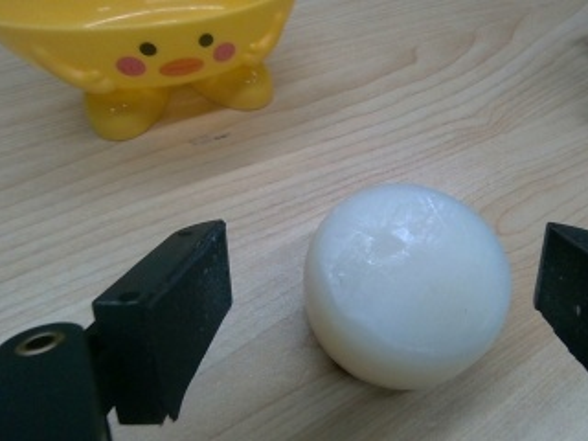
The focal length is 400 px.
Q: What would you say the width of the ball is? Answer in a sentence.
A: The physical width of the ball comes out to 0.062 m.
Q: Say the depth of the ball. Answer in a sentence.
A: The image puts the ball at a depth of 0.114 m.
